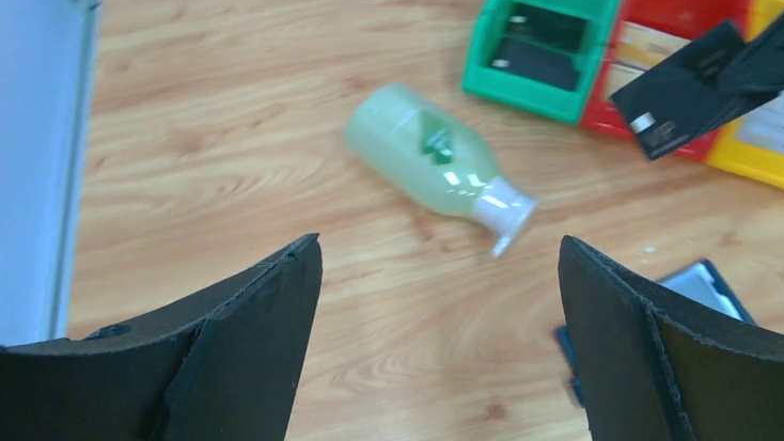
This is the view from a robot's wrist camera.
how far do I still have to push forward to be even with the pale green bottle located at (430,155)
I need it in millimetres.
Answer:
Roughly 189 mm.
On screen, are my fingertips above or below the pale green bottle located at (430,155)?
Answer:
Below.
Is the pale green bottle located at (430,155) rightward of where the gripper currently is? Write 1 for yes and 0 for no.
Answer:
0
